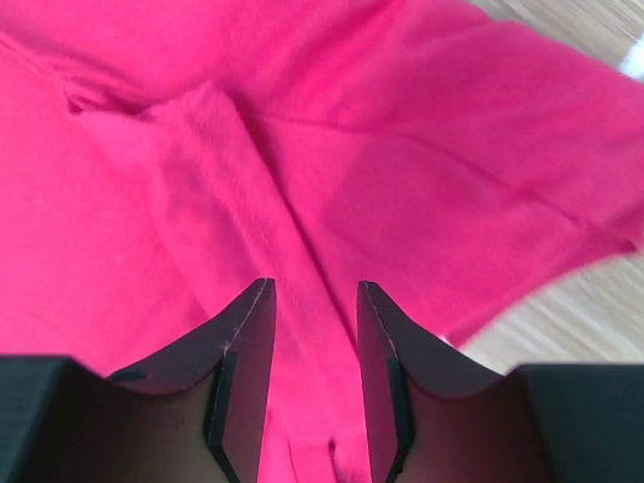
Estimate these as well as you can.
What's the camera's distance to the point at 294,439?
Roughly 21.9cm.

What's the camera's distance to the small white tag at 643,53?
Roughly 17.9cm.

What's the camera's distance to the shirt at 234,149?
Roughly 19.5cm.

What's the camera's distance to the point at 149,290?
Roughly 22.0cm.

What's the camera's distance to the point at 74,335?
Roughly 23.1cm.

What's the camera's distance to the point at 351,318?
Roughly 20.5cm.

